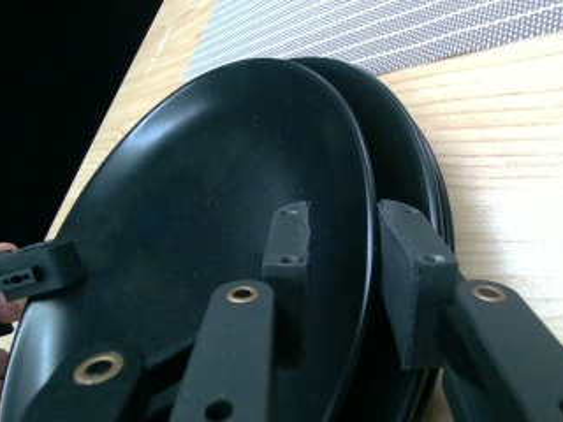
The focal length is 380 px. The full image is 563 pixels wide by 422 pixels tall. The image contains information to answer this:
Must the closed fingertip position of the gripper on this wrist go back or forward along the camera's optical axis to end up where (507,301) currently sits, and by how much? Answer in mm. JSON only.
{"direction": "back", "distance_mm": 46}

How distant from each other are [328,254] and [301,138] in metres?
0.061

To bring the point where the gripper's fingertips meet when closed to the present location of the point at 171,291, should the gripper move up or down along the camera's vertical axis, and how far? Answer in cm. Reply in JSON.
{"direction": "down", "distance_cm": 3.2}

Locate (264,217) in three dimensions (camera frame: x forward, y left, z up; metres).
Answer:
(0.179, 0.007, -0.003)

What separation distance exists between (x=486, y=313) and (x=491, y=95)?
113mm

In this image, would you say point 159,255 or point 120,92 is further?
point 120,92

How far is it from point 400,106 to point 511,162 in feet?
0.159

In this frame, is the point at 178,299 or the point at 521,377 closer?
the point at 521,377

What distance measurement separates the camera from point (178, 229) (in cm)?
21.2

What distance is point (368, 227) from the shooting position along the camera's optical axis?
0.313 ft

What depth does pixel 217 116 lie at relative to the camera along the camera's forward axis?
0.696ft

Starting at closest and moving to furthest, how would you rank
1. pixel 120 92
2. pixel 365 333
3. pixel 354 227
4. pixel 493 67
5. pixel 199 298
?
pixel 365 333 < pixel 354 227 < pixel 493 67 < pixel 199 298 < pixel 120 92

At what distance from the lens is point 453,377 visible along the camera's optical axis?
6.7 centimetres

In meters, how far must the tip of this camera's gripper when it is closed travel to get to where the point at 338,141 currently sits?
0.043

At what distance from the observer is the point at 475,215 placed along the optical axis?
130mm

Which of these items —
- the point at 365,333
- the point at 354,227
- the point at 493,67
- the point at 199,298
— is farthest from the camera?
the point at 199,298

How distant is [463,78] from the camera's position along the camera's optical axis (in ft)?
0.511

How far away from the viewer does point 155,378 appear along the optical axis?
0.066m

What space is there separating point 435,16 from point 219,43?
0.726 feet

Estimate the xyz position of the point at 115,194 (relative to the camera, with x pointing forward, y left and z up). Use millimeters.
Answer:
(237, 99, 10)

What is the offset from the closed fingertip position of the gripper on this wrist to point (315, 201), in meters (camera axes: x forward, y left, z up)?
(0.040, 0.004, 0.012)

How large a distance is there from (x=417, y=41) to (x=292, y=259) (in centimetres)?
15.5

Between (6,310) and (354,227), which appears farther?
(6,310)

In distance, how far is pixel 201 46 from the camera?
0.375 m

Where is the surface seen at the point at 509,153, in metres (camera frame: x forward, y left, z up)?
(0.130, -0.082, 0.020)

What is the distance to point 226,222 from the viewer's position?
0.194 meters
